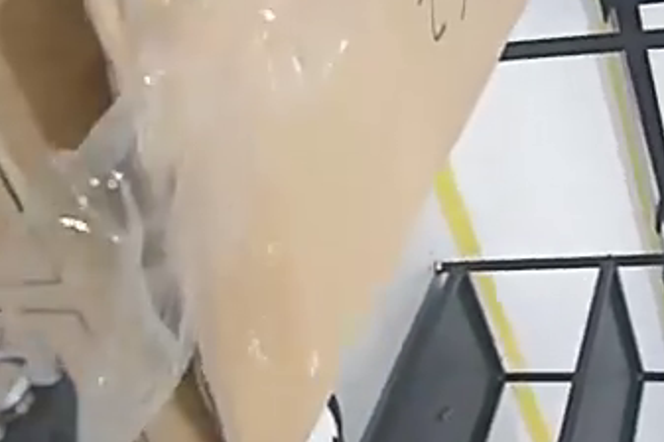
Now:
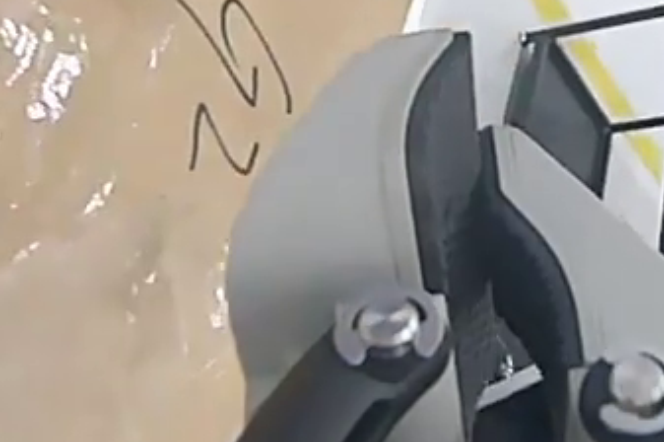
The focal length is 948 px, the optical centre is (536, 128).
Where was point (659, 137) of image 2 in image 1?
[549, 393]
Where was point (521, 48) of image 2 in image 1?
[434, 276]
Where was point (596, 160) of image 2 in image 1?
[487, 403]
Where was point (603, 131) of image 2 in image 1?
[497, 377]
